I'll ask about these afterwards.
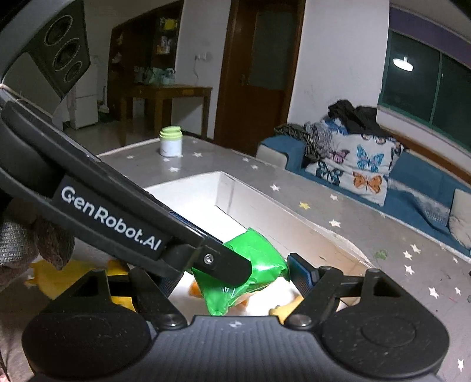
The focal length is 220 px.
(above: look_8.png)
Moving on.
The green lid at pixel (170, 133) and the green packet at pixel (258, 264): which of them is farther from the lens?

green lid

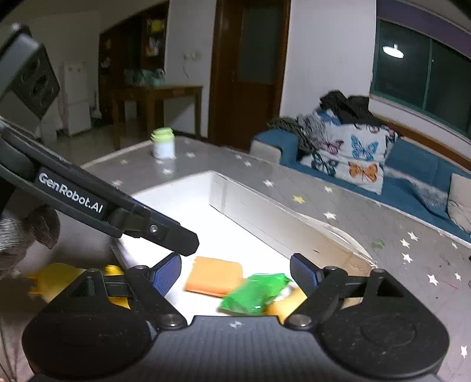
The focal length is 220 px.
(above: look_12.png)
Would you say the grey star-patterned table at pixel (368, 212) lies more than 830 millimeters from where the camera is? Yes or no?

no

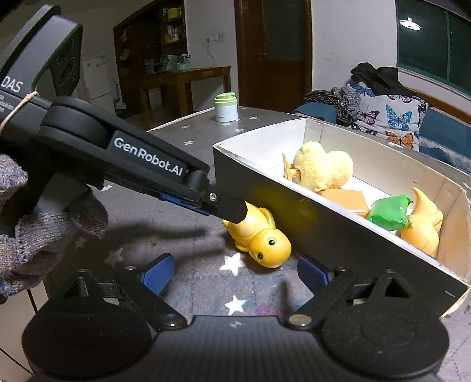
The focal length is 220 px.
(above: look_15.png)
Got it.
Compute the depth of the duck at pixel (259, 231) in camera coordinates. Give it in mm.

182

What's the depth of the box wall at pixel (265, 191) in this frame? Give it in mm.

195

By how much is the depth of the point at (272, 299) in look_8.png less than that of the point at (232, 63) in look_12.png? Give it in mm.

1864

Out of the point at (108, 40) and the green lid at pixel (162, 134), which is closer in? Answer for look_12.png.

green lid at pixel (162, 134)

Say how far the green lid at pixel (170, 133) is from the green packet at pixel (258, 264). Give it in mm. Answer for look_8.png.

503

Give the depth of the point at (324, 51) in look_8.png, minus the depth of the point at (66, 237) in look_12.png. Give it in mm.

1169

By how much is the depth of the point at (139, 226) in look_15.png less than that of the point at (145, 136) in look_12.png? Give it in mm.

2671

